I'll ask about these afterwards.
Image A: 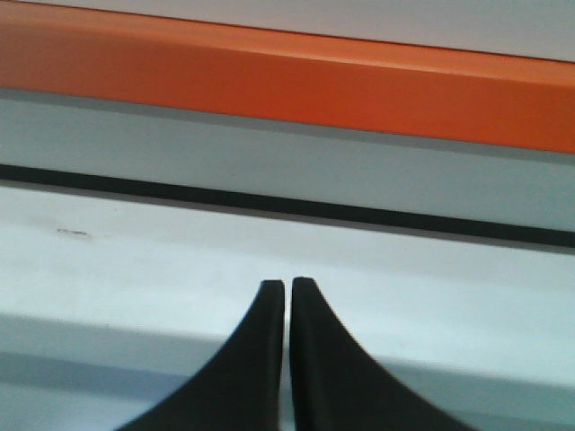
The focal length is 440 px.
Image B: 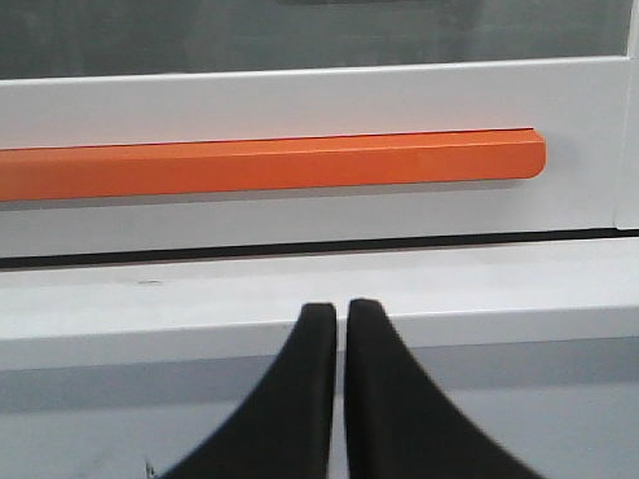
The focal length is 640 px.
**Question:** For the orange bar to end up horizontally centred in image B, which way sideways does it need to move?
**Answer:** left

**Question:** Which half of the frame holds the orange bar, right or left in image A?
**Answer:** left

